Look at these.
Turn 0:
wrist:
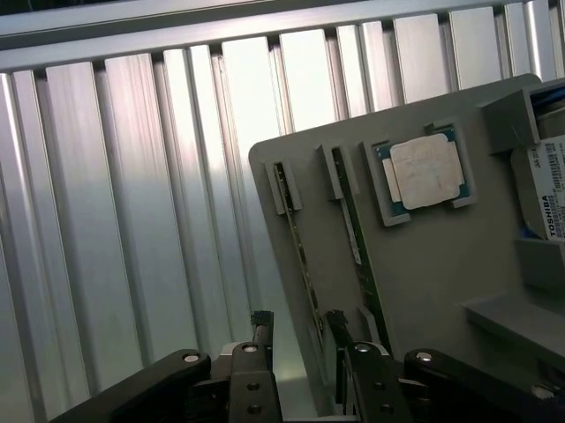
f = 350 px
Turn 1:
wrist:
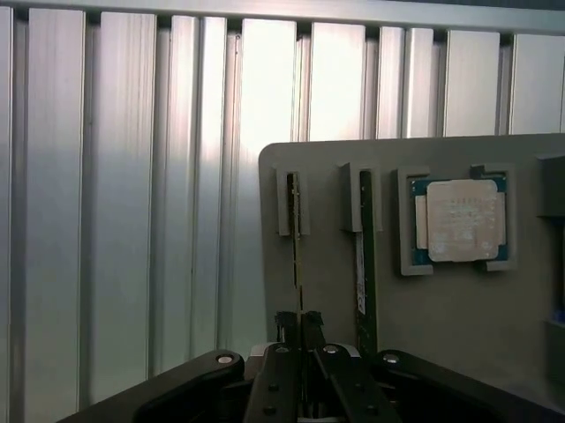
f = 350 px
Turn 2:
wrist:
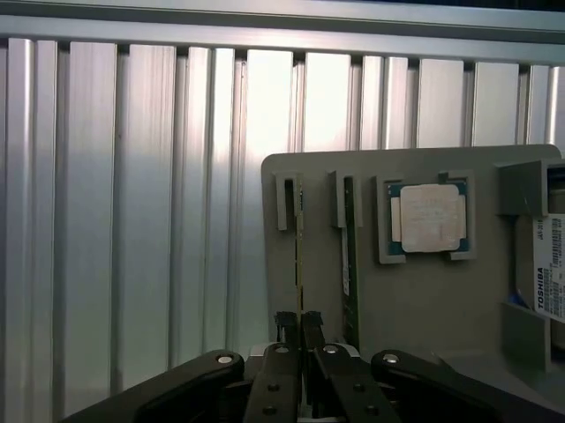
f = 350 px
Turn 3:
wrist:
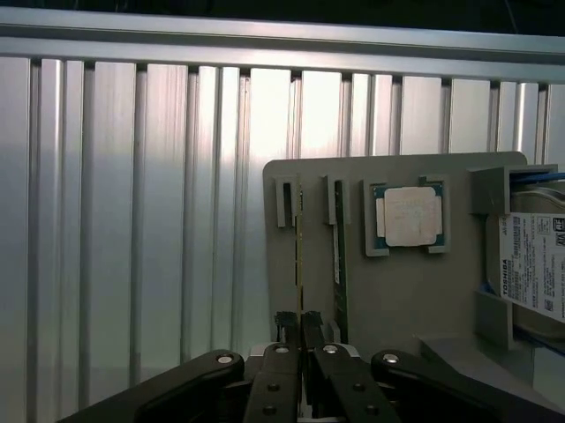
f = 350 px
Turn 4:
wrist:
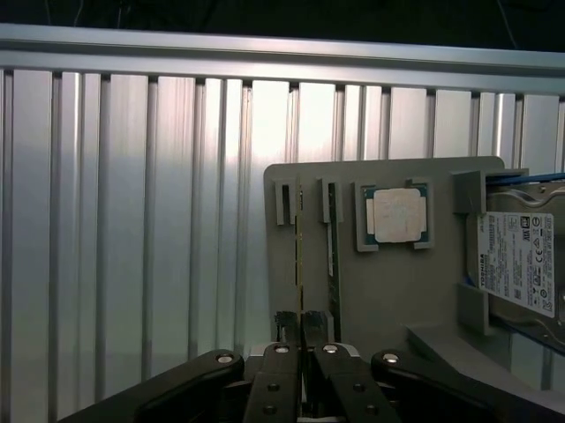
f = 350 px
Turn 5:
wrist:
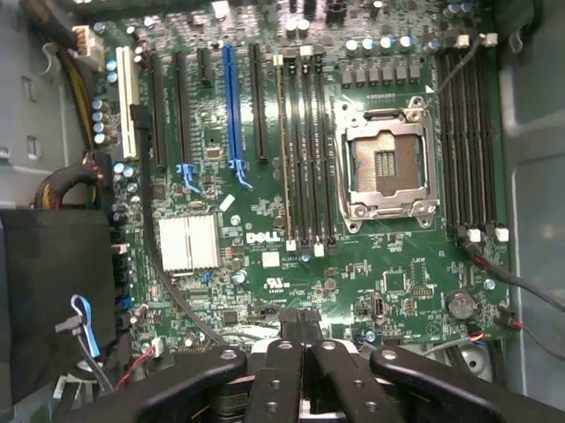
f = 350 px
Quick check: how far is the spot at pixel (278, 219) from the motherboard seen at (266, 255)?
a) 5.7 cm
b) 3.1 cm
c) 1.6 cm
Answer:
b) 3.1 cm
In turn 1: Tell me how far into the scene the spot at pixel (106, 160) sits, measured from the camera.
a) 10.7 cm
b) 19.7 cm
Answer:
b) 19.7 cm
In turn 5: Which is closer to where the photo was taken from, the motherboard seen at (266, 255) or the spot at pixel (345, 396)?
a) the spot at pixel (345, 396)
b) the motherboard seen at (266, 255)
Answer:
a) the spot at pixel (345, 396)
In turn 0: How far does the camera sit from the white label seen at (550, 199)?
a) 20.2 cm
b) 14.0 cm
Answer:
a) 20.2 cm
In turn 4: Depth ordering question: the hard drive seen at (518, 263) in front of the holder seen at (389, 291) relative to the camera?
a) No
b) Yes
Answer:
b) Yes
